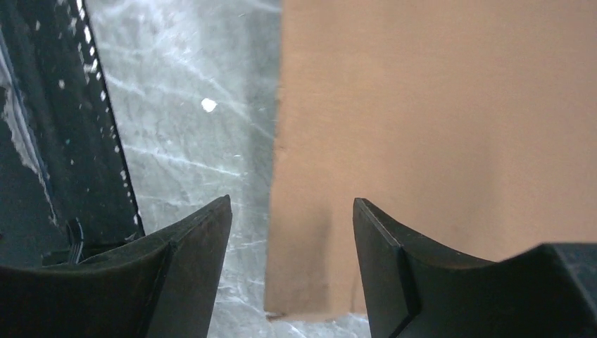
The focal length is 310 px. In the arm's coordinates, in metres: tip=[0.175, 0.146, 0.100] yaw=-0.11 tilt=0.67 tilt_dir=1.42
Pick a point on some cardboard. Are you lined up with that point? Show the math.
Cardboard: pixel (438, 120)
Where the gripper would land if lowered vertically: (293, 188)
Offset right in the picture: about 0.084 m
Offset up in the picture: about 0.039 m
Picture right, in the arm's axes = (cos(yaw), sin(yaw)) = (cos(-0.11), sin(-0.11)) = (0.994, -0.110)
Picture up, in the arm's axes = (-sin(yaw), cos(yaw)) = (0.110, 0.994)
Move = offset right * picture right + offset up * picture up = 0.084 * (0.994, -0.110) + 0.039 * (0.110, 0.994) = (0.088, 0.030) m
Goal = tip + move = (0.175, 0.146) + (0.088, 0.030) = (0.263, 0.176) m
Length of the move = sqrt(0.088^2 + 0.030^2) = 0.093 m
Lined up (within 0.02 m)? 0.093 >= 0.02, so no
